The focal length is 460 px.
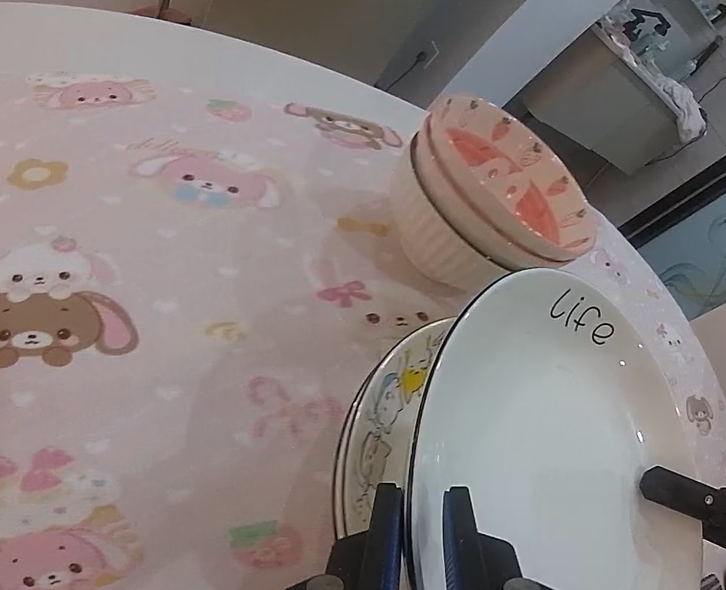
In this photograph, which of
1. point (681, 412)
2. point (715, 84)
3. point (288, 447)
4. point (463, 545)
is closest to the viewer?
point (463, 545)

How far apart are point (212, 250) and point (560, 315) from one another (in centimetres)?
17.1

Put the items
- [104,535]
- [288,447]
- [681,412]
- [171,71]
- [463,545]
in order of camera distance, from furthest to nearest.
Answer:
[681,412]
[171,71]
[288,447]
[104,535]
[463,545]

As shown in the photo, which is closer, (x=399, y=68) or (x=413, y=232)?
(x=413, y=232)

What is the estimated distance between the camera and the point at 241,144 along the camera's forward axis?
0.28m

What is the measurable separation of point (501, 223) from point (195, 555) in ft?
0.65

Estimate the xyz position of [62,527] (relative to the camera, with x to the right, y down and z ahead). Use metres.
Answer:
(-0.117, 0.079, 0.131)

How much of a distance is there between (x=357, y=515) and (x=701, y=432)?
18.22 inches

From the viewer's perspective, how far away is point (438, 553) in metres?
0.10

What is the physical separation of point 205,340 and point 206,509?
0.245 ft

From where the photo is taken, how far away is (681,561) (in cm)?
16.6

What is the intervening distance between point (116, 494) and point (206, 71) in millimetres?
282

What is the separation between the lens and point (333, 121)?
33.4 cm

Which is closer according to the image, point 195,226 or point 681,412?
point 195,226

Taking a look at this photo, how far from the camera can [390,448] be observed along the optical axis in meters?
0.18

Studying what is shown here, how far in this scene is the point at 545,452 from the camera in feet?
0.57

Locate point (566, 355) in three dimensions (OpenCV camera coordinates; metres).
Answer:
(0.095, 0.026, 0.200)

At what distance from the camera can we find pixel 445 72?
4.478 feet

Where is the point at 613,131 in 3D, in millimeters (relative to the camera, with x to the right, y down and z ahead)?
(950, -693, 1565)

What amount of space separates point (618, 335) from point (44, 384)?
26.2 cm

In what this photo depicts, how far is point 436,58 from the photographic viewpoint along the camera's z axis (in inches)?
55.50

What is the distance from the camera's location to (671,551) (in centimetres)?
17.2

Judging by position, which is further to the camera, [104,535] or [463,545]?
[104,535]
